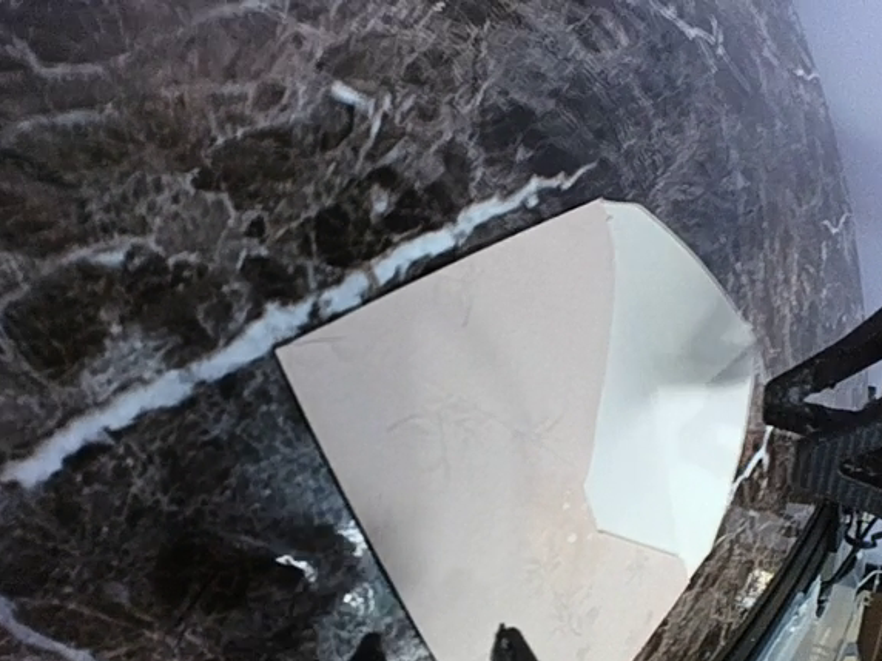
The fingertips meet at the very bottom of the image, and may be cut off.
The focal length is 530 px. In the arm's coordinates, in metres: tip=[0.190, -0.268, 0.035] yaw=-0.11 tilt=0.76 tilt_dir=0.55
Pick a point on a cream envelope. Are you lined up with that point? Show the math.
Cream envelope: at (540, 399)
Where the gripper would land if lowered straight down: (378, 612)
Offset right in the image ≈ 0.049 m
Offset up in the image ≈ 0.047 m
Image right, in the arm's axes = (cos(yaw), sin(yaw)) = (cos(-0.11), sin(-0.11)) = (0.994, -0.110)
Image up, in the arm's axes = (-sin(yaw), cos(yaw)) = (0.110, 0.994)
Move = offset right × image right + offset up × image up = 0.049 × (0.994, -0.110) + 0.047 × (0.110, 0.994) = (0.054, 0.041) m
Target = tip + move = (0.190, -0.268) + (0.054, 0.041) = (0.244, -0.227) m
Length of the move = √(0.054² + 0.041²) = 0.068 m
Lined up (within 0.02 m)? 0.068 ≥ 0.02, so no
